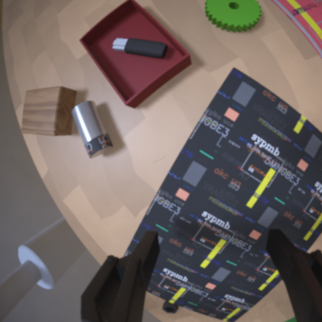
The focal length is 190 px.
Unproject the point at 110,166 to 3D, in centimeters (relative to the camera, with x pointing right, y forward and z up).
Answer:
(-5.3, 18.9, -0.5)

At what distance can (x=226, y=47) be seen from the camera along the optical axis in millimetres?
148

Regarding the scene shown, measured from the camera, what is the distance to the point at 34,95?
170 mm

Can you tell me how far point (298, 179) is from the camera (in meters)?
0.129

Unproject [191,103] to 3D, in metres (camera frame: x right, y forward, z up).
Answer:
(0.026, 0.163, 0.053)

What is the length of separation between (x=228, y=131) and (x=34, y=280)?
34.6 cm

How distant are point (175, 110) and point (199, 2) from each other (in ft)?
0.421

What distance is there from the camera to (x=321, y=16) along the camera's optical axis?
104 millimetres

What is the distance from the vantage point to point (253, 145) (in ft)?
0.445

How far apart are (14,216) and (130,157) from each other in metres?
0.484

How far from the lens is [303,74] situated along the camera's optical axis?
131mm

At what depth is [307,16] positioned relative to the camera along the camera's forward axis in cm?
11.1

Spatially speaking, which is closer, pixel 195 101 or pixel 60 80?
pixel 195 101

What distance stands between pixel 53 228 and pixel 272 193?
0.359 metres

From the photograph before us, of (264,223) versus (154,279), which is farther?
(154,279)

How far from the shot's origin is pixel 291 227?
13.5 cm

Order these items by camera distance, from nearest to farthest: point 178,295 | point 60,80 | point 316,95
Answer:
point 316,95 < point 178,295 < point 60,80
